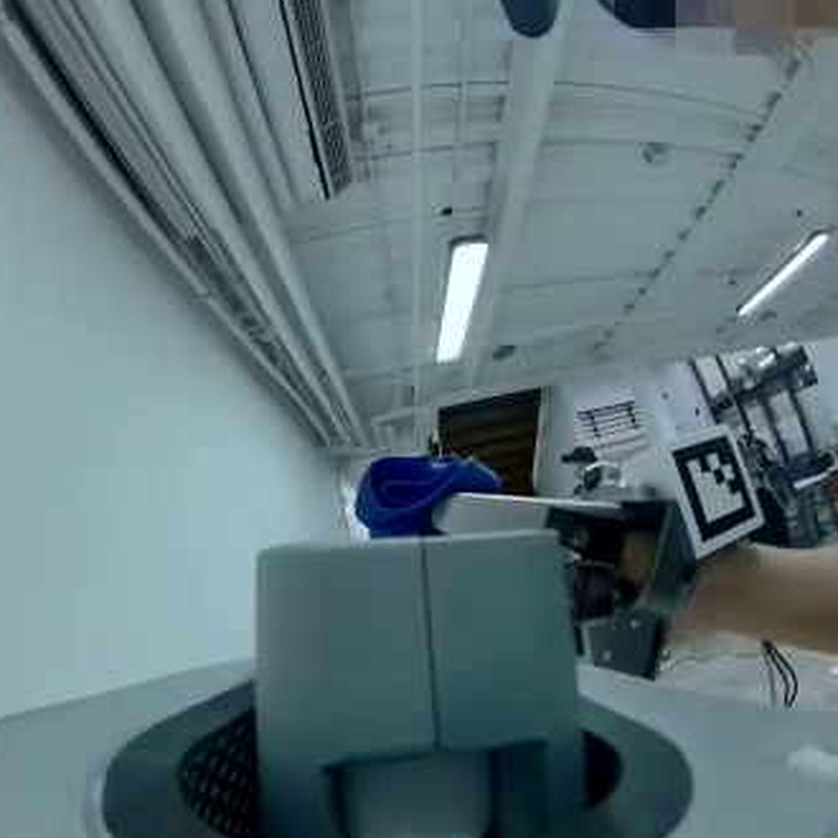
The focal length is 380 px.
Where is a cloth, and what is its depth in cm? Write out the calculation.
Location: (397, 496)
Opposite edges: (355, 500), (502, 489)
Size in the image = sqrt((502 - 355)**2 + (500 - 489)**2) = 147 px
Physical size ~ 8.4 cm
Distance from the camera = focal length * physical size / size in the image = 380 * 8.4 / 147 = 21.7 cm
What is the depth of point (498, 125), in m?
1.409
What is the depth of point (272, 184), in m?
1.266
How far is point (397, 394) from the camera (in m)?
3.773
